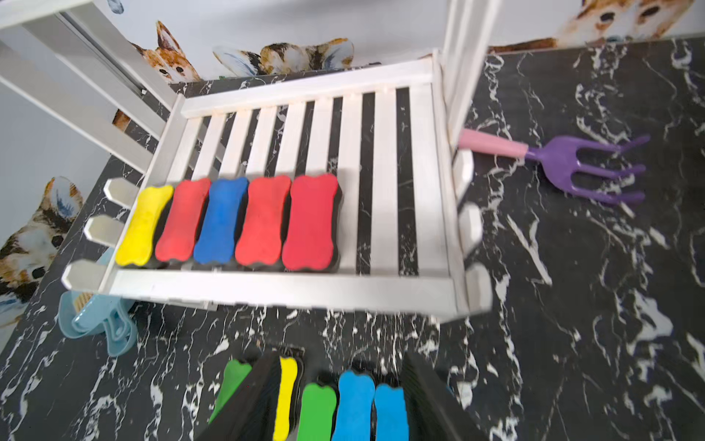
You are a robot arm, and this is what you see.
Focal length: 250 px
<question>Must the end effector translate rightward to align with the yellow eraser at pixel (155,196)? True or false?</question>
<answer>false</answer>
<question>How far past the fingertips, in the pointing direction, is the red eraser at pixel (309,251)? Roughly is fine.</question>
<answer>9 centimetres</answer>
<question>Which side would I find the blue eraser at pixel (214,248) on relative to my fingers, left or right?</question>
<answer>left</answer>
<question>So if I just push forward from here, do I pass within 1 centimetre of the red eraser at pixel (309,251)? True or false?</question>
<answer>false</answer>
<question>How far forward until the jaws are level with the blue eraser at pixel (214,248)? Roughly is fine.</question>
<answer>10 centimetres</answer>
